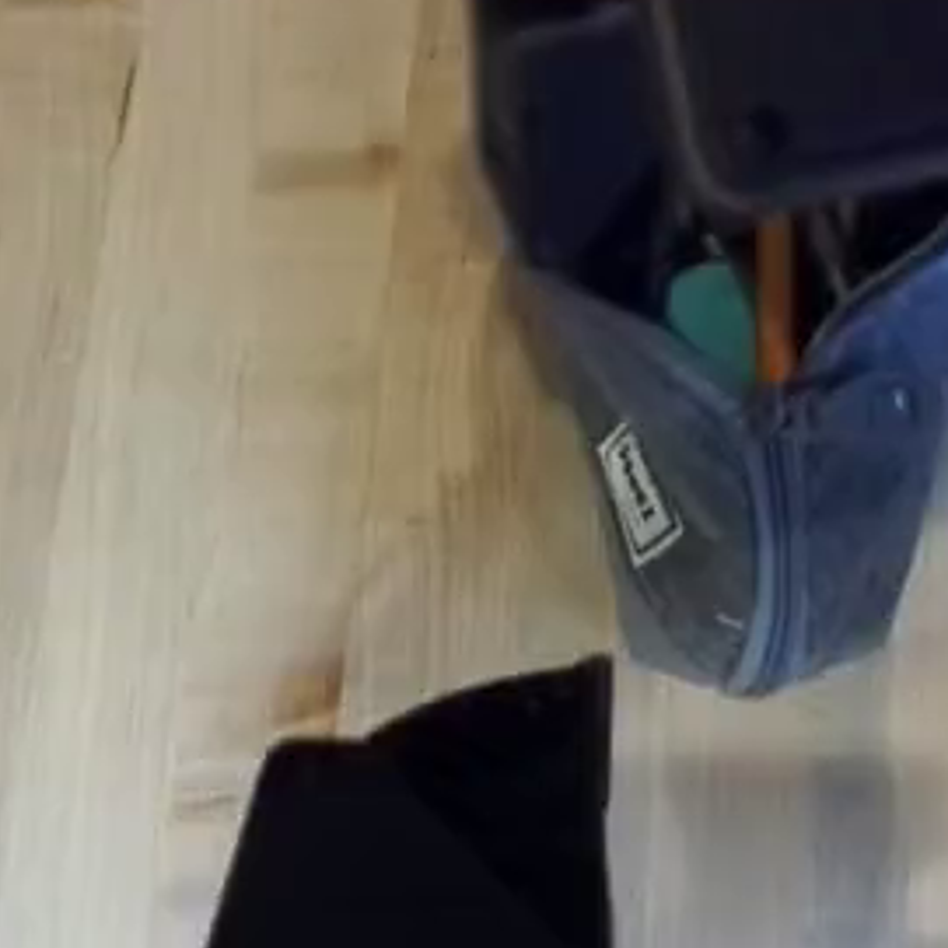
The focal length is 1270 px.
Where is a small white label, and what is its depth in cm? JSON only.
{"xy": [641, 508], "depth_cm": 33.8}
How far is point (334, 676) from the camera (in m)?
0.373
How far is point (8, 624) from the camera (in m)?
0.379
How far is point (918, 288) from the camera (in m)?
0.305
